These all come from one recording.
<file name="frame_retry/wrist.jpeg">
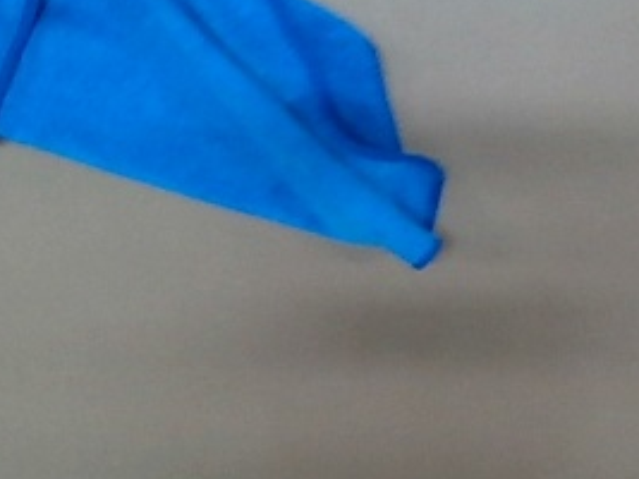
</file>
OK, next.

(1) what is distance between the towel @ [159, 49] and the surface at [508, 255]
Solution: about 20.4 centimeters
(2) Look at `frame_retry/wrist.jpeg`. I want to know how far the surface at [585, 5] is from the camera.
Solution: about 44.2 centimeters
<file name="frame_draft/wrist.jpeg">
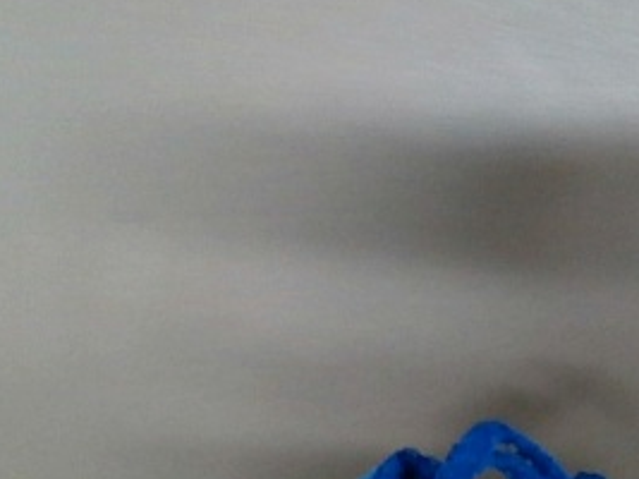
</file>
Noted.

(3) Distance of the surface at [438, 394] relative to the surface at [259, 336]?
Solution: about 4.5 centimeters
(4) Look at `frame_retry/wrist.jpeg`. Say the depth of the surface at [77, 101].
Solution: about 48.0 centimeters
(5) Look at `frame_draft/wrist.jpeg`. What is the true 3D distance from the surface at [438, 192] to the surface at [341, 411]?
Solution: about 5.7 centimeters
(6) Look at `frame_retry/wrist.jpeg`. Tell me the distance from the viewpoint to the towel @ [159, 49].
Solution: about 46.9 centimeters
